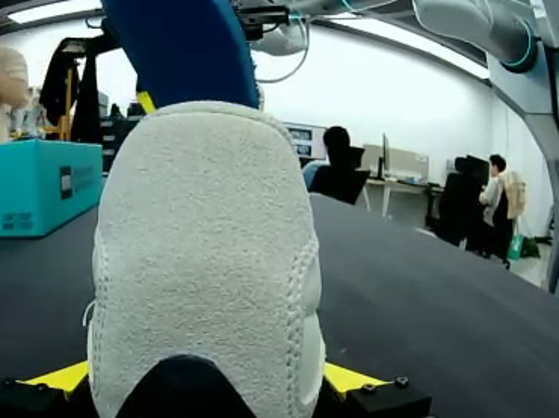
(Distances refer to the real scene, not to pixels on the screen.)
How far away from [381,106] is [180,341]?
3.955 m

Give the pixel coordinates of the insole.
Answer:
[166, 24]

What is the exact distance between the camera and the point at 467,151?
4.059 m

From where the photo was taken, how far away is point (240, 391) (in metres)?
0.059

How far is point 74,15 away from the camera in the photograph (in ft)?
8.292

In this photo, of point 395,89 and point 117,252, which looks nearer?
point 117,252

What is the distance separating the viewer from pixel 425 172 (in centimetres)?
379.5

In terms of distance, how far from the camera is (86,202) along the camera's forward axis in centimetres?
55.4

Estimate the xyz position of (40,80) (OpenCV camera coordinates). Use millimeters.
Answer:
(-2465, -1512, 2547)

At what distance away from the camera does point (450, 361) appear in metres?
0.174

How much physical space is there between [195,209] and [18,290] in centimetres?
24.8

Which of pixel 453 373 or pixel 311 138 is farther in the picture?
pixel 311 138

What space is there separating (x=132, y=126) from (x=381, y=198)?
2532 millimetres

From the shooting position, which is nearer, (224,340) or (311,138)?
(224,340)

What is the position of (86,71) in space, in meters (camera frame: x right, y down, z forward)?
(-1.421, -1.136, 2.004)

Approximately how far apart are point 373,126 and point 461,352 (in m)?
3.700

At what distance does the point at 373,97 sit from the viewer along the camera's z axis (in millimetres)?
3547

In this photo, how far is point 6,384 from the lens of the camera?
5.1cm
